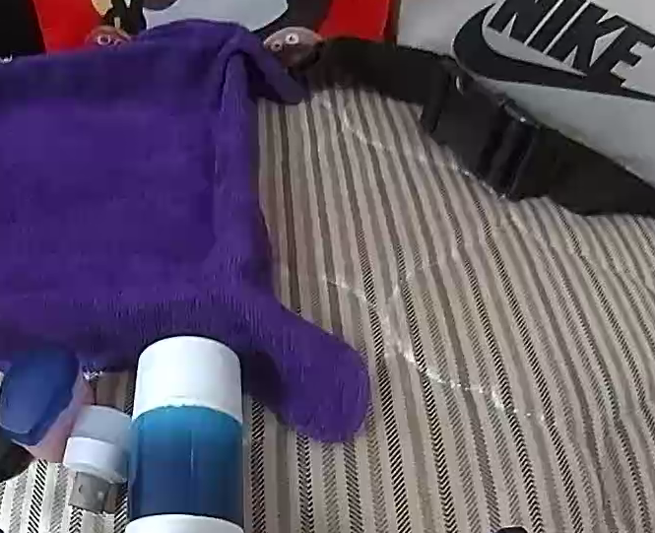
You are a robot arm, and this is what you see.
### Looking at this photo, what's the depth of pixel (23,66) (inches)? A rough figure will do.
Pixel (23,66) appears at a camera distance of 13 inches.

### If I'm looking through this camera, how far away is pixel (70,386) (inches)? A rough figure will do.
From the viewpoint of this photo, pixel (70,386) is 7 inches away.

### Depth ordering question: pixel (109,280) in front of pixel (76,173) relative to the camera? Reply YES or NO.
YES

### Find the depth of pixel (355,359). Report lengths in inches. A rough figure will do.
The range from the camera to pixel (355,359) is 8 inches.

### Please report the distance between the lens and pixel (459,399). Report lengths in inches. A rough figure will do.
Pixel (459,399) has a depth from the camera of 9 inches.

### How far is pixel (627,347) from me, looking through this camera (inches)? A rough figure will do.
In this image, the depth of pixel (627,347) is roughly 10 inches.

